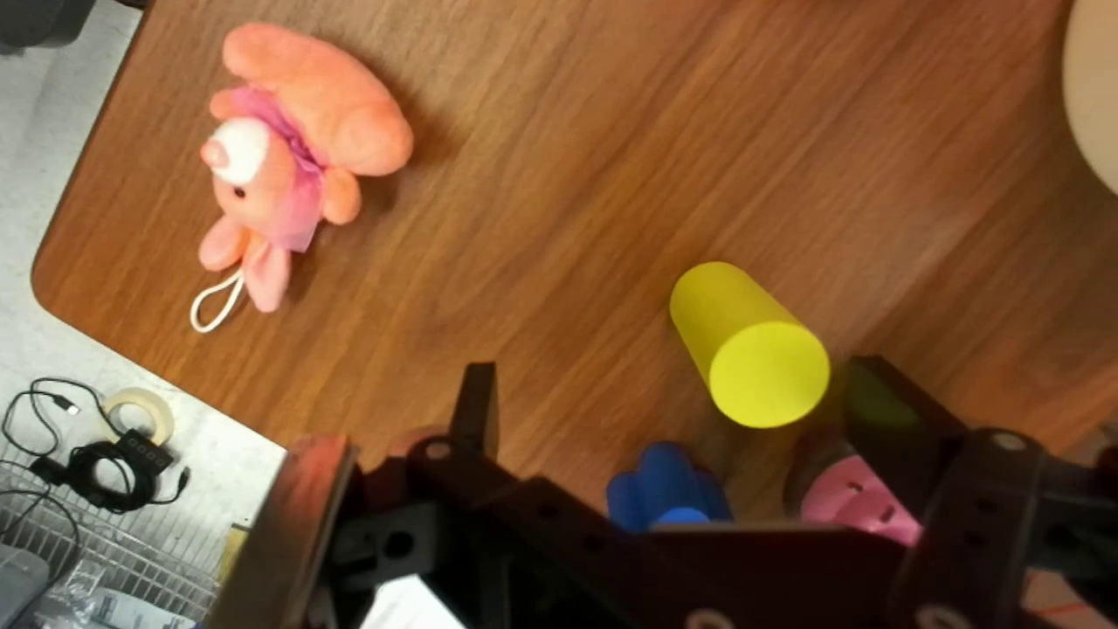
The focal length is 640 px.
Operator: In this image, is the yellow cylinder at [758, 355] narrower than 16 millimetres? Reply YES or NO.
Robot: NO
